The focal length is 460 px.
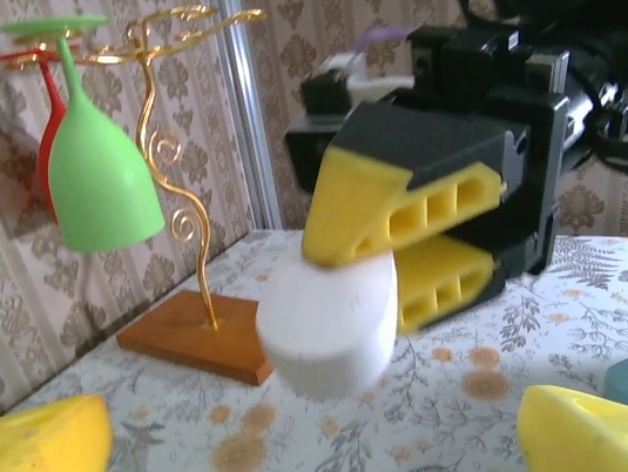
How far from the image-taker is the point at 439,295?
17.1 cm

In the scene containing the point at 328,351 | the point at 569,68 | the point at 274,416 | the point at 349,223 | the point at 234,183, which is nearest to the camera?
the point at 328,351

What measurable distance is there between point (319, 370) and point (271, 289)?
0.032 m

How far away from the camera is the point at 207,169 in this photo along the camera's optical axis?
77.3 cm

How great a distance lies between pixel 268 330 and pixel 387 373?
33.2 cm

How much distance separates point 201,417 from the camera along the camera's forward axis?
414 mm

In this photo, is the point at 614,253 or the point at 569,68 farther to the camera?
the point at 614,253

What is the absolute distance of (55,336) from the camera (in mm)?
526

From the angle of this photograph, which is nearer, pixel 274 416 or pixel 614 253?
pixel 274 416

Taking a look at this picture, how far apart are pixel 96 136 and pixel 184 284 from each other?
37.4cm

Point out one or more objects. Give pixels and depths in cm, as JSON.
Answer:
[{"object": "charging case", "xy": [324, 329], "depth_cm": 12.3}, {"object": "table", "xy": [582, 317], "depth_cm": 47.1}]

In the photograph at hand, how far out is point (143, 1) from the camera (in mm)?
641

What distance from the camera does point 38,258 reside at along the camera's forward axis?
1.662 feet

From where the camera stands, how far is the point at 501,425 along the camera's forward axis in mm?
357

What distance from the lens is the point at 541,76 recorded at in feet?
0.491

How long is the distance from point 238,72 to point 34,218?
436 millimetres

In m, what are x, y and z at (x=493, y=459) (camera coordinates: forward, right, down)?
(0.329, 0.131, 0.163)

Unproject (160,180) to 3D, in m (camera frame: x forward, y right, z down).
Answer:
(0.464, -0.157, -0.057)
